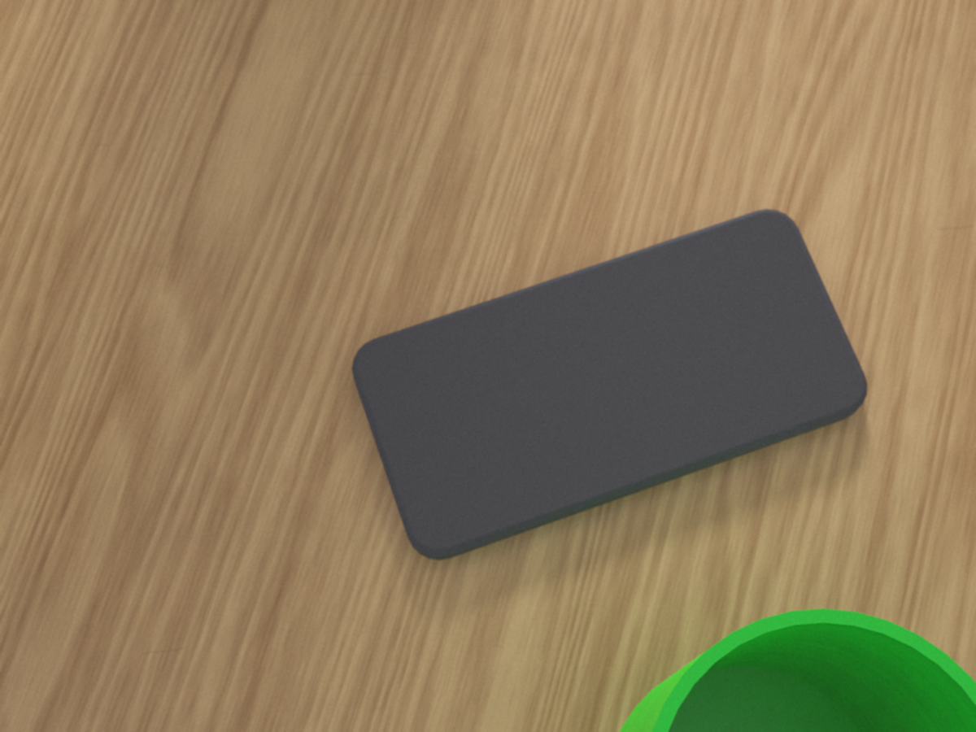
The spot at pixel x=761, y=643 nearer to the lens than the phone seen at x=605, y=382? Yes.
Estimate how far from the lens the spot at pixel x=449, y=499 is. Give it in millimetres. 408
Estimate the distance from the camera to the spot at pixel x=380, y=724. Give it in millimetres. 397
